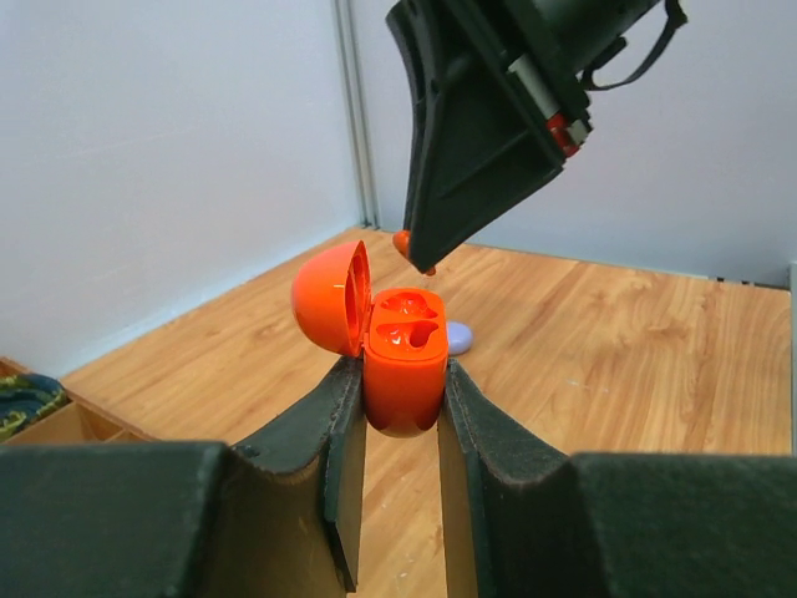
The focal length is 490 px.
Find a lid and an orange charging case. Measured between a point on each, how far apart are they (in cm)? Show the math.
Lid: at (330, 293), depth ~ 11.2 cm
Orange charging case: at (394, 329), depth ~ 12.1 cm
Difference in the image plane ~ 1.7 cm
Depth difference = 12.1 - 11.2 = 0.9 cm
Straight-line distance = sqrt(difference in the image plane**2 + depth difference**2) = sqrt(1.7**2 + 0.9**2) = 1.9 cm
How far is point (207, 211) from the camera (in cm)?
73.1
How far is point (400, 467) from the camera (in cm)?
40.5
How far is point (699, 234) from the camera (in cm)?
70.9
